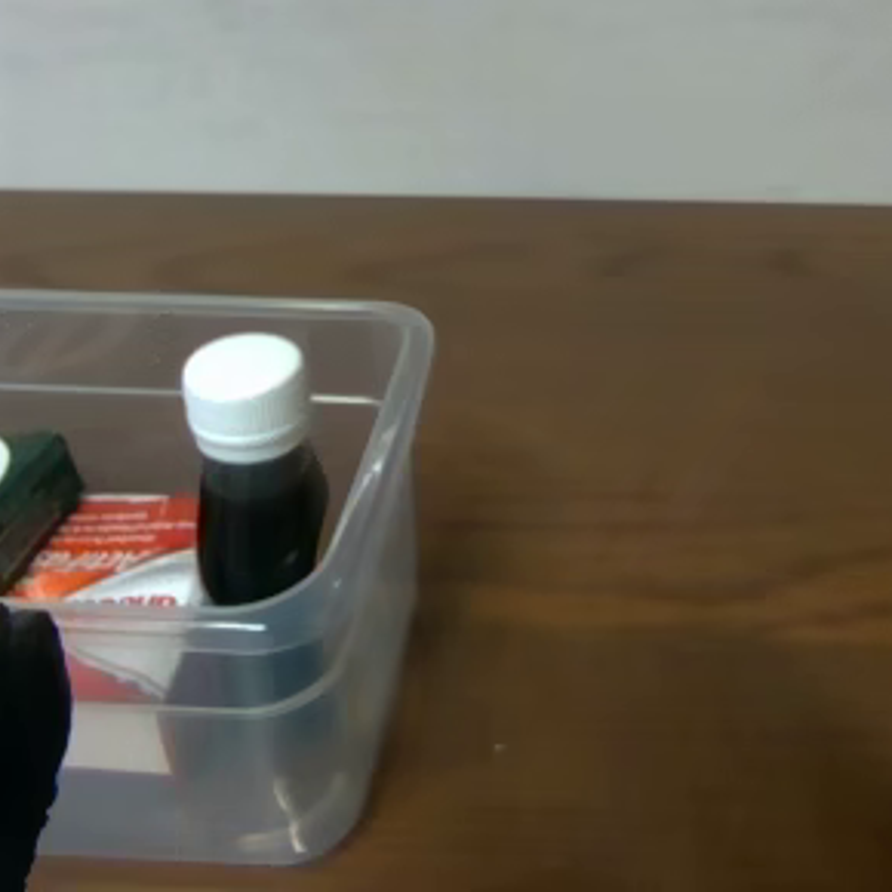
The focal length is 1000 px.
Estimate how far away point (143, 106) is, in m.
0.597
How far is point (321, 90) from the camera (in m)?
0.587
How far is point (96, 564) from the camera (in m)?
0.291
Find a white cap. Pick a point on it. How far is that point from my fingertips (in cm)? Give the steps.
Where the fingertips would meet: at (557, 700), depth ≈ 9.5 cm
White cap: at (244, 382), depth ≈ 23.7 cm
Forward = object depth - fingertip depth = 23.7 - 9.5 = 14.2 cm
Right of the fingertips ≈ -7.5 cm
Down from the fingertips ≈ -2.3 cm
Straight-line distance = √(forward² + right² + down²) = √(14.2² + (-7.5)² + (-2.3)²) = 16.2 cm
